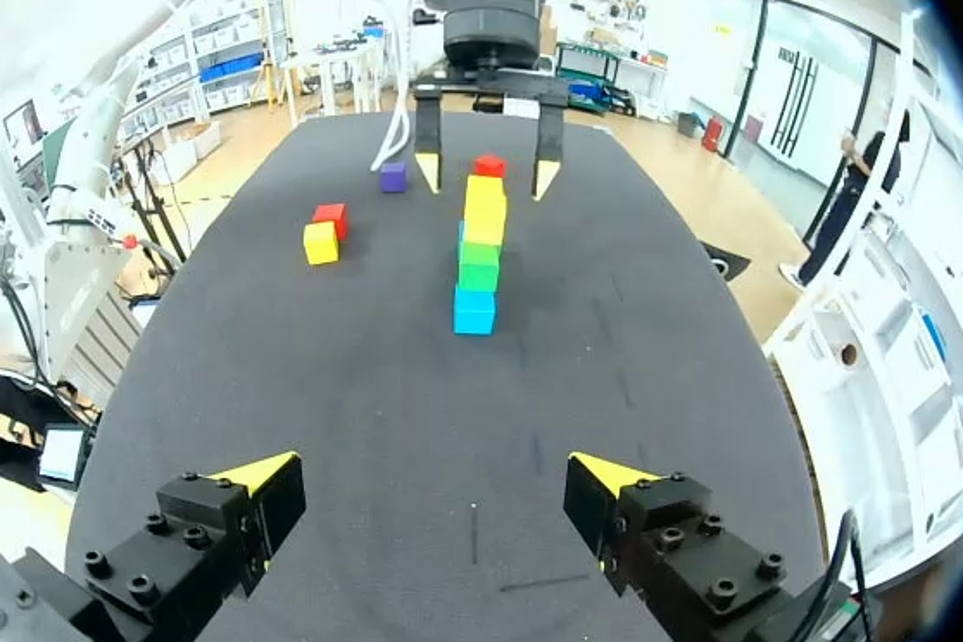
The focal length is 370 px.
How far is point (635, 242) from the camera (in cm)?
40.0
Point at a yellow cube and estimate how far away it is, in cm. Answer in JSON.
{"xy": [320, 235], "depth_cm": 33.6}
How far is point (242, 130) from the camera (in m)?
2.77
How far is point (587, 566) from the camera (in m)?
0.18
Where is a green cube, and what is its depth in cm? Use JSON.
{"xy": [477, 258], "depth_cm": 26.9}
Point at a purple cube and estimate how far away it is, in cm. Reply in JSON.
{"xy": [392, 175], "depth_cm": 42.8}
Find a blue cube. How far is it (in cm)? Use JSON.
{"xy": [473, 318], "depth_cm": 29.0}
